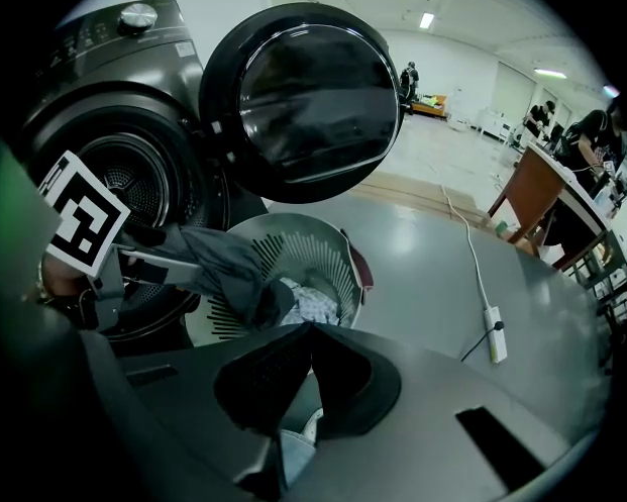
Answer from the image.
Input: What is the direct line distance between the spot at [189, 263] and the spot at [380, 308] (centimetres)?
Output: Approximately 48.1 cm.
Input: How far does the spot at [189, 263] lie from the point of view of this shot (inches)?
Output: Approximately 5.7 in.
